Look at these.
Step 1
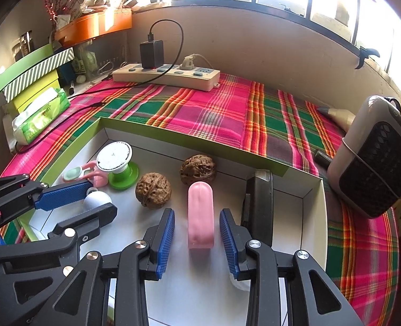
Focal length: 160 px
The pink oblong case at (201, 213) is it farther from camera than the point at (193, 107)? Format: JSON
{"estimate": false}
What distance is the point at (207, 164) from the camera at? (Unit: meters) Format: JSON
{"estimate_m": 0.128}
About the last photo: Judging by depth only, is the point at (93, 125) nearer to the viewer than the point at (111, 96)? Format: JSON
{"estimate": true}
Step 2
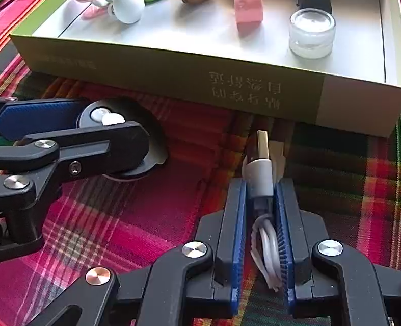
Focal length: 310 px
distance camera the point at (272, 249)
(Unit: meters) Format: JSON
{"estimate_m": 0.103}
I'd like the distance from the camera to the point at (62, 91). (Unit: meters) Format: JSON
{"estimate_m": 0.186}
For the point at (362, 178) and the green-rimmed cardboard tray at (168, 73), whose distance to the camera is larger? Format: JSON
{"estimate": "green-rimmed cardboard tray at (168, 73)"}
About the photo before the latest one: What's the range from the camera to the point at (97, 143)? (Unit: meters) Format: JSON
{"estimate_m": 0.164}
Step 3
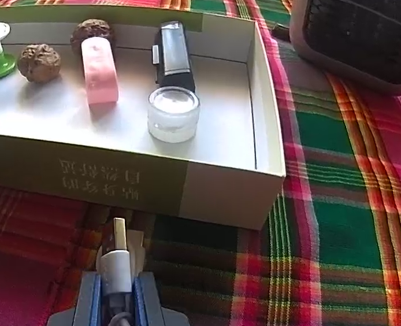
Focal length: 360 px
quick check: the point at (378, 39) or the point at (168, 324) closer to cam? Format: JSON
{"estimate": "point at (168, 324)"}
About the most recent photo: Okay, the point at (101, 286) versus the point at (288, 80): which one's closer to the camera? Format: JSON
{"estimate": "point at (101, 286)"}
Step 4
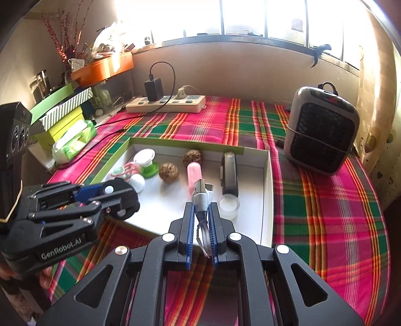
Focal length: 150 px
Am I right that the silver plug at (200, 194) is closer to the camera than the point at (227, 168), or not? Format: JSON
{"estimate": true}
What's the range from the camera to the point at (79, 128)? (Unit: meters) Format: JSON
{"estimate_m": 0.314}
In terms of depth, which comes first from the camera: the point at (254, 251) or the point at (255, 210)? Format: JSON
{"estimate": "point at (254, 251)"}
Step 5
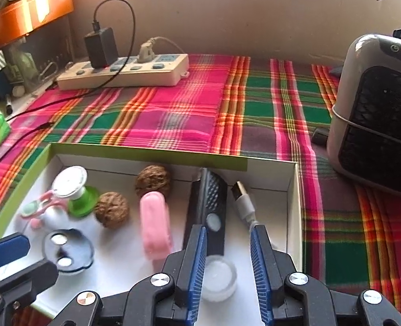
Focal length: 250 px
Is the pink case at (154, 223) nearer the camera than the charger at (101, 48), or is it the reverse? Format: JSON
{"estimate": "pink case"}
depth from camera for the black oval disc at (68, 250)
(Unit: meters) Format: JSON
{"estimate_m": 0.156}
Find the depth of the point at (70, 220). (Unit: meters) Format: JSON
{"estimate_m": 0.194}
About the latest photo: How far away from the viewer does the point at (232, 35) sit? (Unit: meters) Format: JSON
{"estimate_m": 0.433}
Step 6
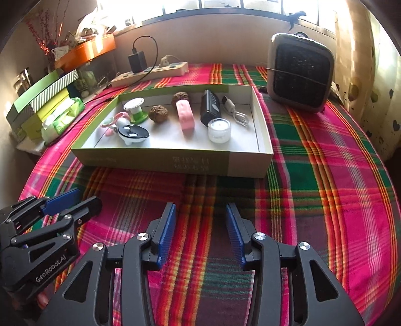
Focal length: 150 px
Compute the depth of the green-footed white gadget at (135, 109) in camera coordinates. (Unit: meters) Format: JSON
{"estimate_m": 0.206}
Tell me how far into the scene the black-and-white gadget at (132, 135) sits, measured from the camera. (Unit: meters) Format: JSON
{"estimate_m": 0.174}
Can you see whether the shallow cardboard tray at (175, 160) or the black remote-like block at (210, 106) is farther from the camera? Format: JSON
{"estimate": "black remote-like block"}
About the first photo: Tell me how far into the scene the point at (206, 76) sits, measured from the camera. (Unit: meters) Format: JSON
{"estimate_m": 0.276}
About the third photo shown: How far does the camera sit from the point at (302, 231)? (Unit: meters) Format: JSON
{"estimate_m": 0.158}
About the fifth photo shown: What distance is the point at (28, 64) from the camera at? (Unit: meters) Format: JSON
{"estimate_m": 0.413}
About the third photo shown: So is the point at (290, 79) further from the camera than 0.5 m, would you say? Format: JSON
{"estimate": false}
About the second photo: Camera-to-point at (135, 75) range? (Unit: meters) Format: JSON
{"estimate_m": 0.157}
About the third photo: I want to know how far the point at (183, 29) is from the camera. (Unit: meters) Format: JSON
{"estimate_m": 0.222}
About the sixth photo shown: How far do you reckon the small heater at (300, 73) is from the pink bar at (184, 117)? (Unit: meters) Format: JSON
{"estimate_m": 0.197}
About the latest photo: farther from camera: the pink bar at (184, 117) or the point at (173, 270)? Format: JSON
{"estimate": "pink bar at (184, 117)"}
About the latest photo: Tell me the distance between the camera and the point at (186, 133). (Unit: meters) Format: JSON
{"estimate_m": 0.194}
